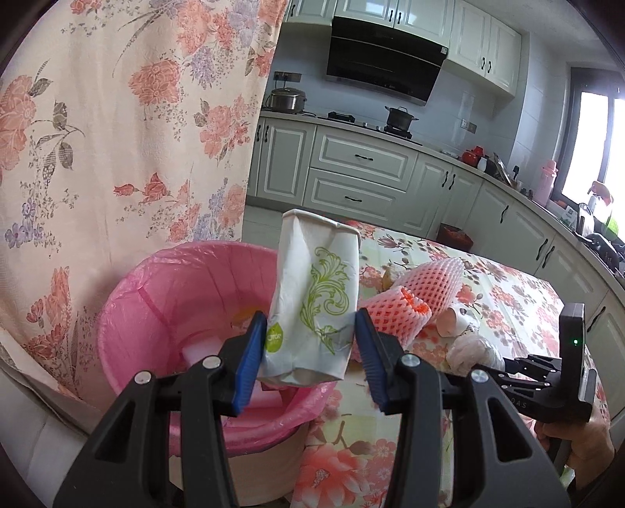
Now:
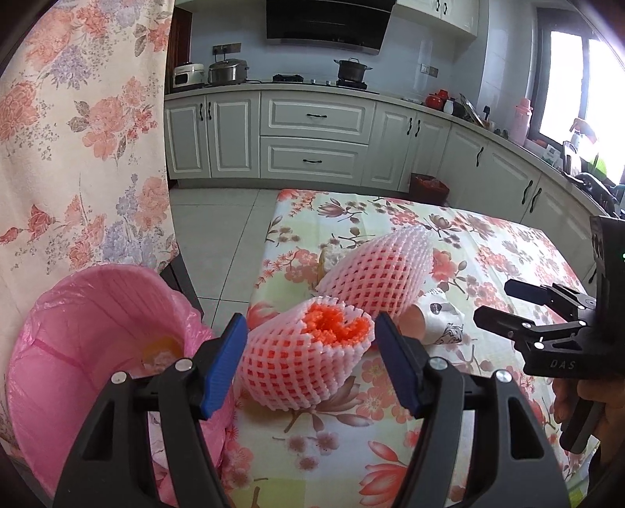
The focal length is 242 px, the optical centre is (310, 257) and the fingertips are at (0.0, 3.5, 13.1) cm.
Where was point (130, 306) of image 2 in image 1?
[243, 280]
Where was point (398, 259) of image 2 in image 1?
[444, 275]
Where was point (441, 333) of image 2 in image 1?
[465, 328]
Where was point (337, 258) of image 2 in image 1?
[399, 274]
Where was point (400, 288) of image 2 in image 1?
[443, 293]
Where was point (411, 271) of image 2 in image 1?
[450, 284]
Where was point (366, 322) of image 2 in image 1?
[425, 307]
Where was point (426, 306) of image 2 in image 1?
[457, 308]
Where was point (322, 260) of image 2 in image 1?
[388, 274]
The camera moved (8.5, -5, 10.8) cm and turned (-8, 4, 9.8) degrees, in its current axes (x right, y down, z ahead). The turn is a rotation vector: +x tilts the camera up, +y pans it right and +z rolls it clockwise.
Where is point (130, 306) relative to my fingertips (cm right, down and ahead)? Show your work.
Same point in image 1: (243, 280)
Lens distortion: too large to triangulate
Estimated depth ~ 20.5 cm
Right of the camera ~ -19.7 cm
Down from the camera ~ 5.4 cm
Offset = (right, down, depth) - fingertips = (-19.7, 5.4, 20.5) - (0.0, 3.5, 13.1) = (-19.7, 1.9, 7.4) cm
If I closed now, would that point be between the fingertips? no
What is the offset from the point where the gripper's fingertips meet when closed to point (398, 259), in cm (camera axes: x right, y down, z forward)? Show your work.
Same point in image 1: (444, 275)
Lens distortion: large, but it mostly cancels out here
Corrected for the turn = (444, 275) rotated by (8, -4, -9.8) degrees = (422, 220)
Parallax in y = 220 - 259 = -39 px
Pixels from centre = 220 - 257 = -37 px
Depth = (focal length * move down - pixels from centre * move ahead) / parallax = (242 * (-5) - (-37) * 10.8) / (-39) = (-1210 - (-399.6)) / (-39) = -810.4 / (-39) = 20.8 cm
Right of the camera ~ 7.9 cm
Down from the camera ~ 0.2 cm
Offset = (right, down, depth) - fingertips = (7.9, 0.2, 20.8) - (0.0, 3.5, 13.1) = (7.9, -3.3, 7.7) cm
If I closed now, would that point be between the fingertips? no
